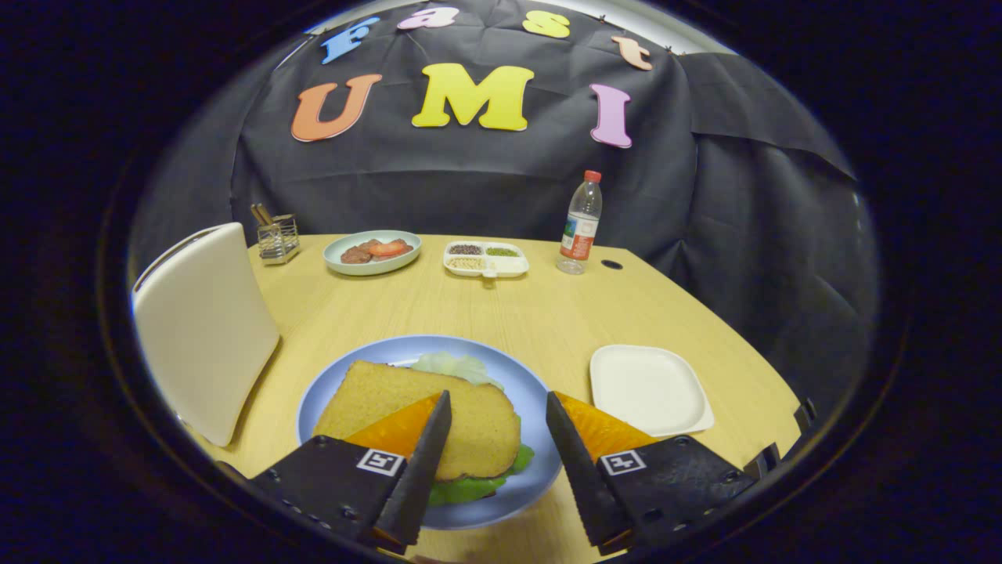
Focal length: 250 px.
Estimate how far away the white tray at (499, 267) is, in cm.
50.0
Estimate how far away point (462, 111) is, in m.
0.578
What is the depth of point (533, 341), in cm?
30.6
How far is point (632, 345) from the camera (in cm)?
31.3
